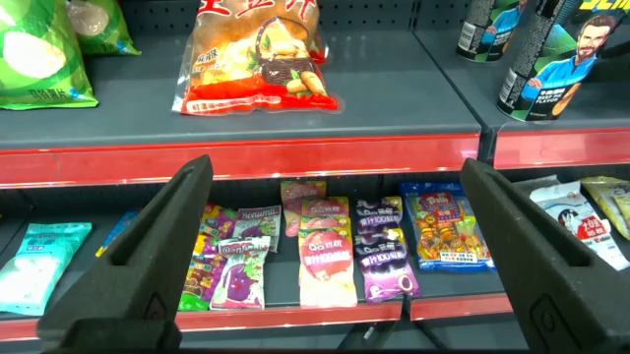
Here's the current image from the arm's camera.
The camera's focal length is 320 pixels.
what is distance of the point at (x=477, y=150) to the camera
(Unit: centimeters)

Approximately 36 centimeters.

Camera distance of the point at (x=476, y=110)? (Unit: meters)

Approximately 0.37 meters.

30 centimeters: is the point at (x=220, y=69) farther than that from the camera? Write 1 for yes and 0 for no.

1

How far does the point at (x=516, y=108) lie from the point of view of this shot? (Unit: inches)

Approximately 14 inches.

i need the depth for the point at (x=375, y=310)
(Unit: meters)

Approximately 0.64 meters.

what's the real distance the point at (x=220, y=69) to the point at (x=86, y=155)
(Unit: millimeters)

Approximately 164 millimeters.

